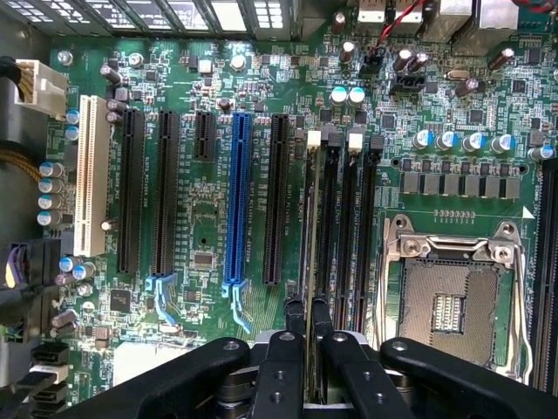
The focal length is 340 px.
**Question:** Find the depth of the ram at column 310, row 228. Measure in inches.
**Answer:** The depth is 7.2 in.

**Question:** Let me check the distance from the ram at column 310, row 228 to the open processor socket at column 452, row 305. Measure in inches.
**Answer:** Roughly 3.4 in.

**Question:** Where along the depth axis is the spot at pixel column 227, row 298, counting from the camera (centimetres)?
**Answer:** 19.0 cm.

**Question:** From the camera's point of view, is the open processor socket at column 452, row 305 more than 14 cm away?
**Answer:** yes

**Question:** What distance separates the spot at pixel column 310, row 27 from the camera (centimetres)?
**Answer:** I'd say 18.5 cm.

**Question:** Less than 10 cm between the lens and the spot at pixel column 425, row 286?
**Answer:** no

